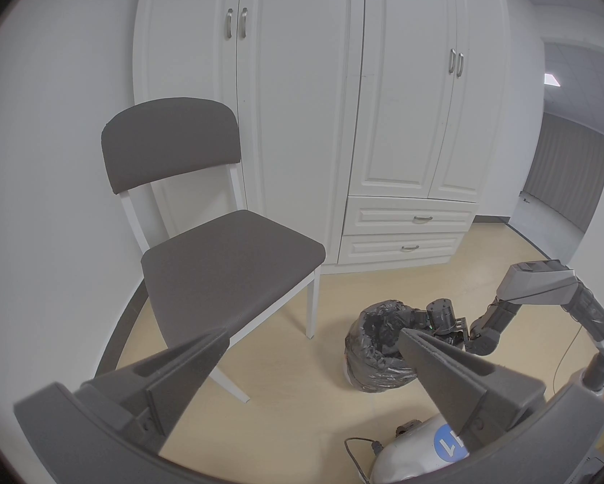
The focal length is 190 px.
How much distance separates the camera from the surface at (233, 149)? Round it.

53 centimeters.

Can you tell how far the surface at (167, 242) is from the camera? Round it.

46 centimeters.

What's the depth to the surface at (329, 408)? Round it.

47 centimeters.

Could you estimate how far the surface at (203, 246) is from the camera? Round it.

45 centimeters.

Find out if the surface at (468, 132) is farther than 23 centimeters from the camera
(yes/no)

Yes.

What's the depth of the surface at (361, 118) in this frame? Round it.

55 centimeters.

